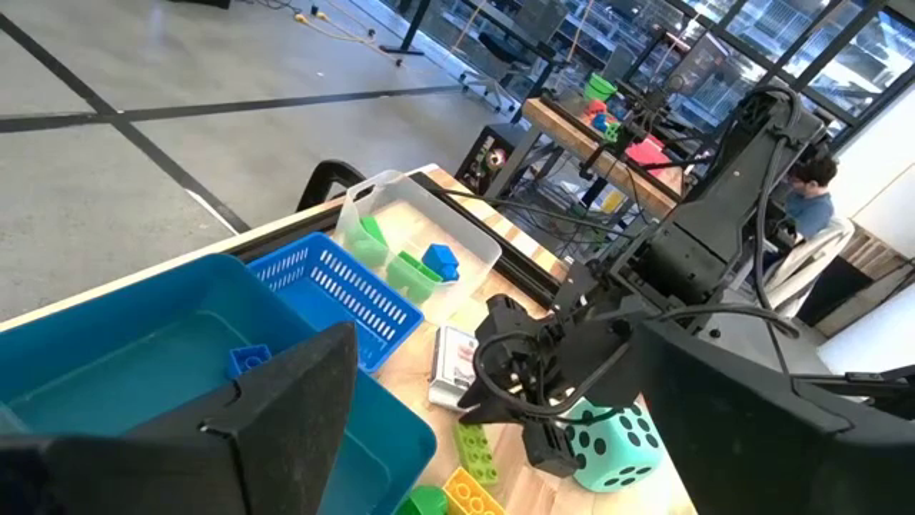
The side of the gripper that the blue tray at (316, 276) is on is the left.
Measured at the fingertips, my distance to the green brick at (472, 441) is 39.2 cm.
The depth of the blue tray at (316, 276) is 52.1 cm.
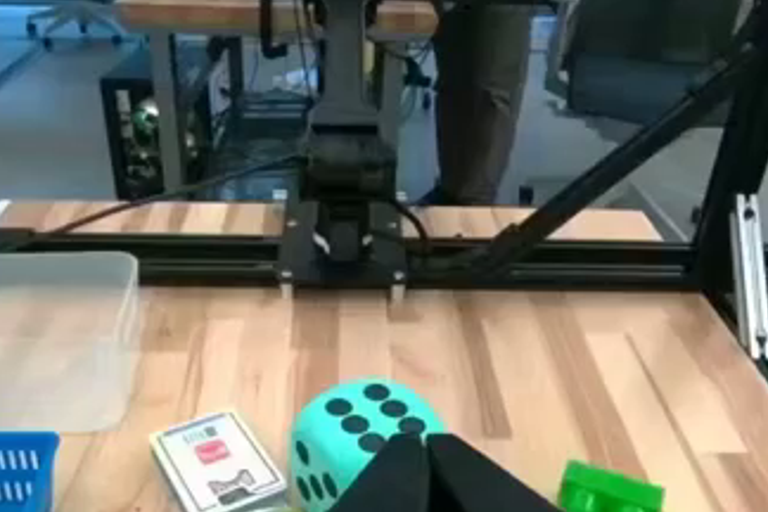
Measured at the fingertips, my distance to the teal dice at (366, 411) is 37.0 cm.
